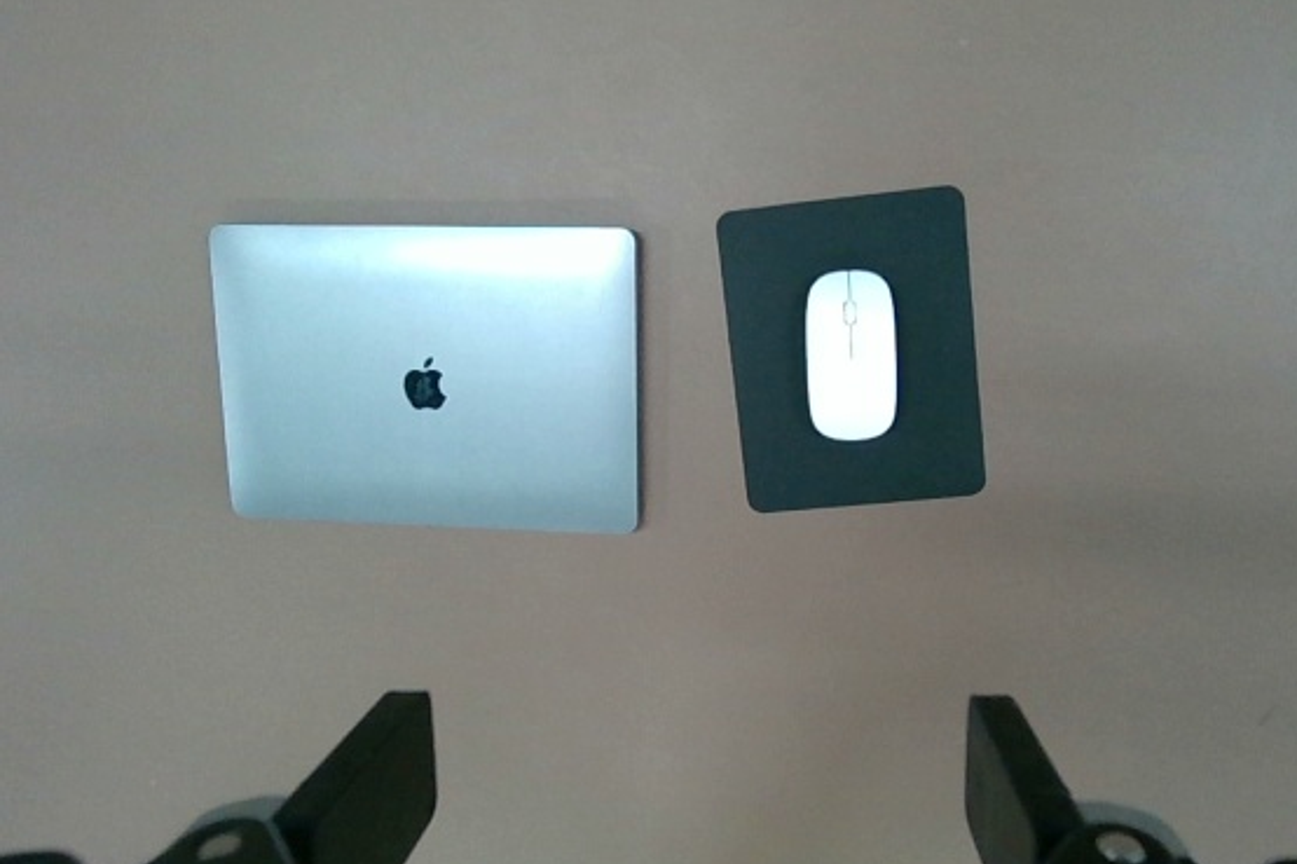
**Question:** Between the mouse at 851,305 and the silver laptop at 417,375, which one is actually bigger?
**Answer:** The silver laptop.

**Question:** which way would the silver laptop at 417,375 have to go, left or right, to be in the middle of the frame horizontally?
**Answer:** Right.

**Question:** From the camera's view, to reach the silver laptop at 417,375, which way must the mouse at 851,305 travel horizontally?
**Answer:** Left.

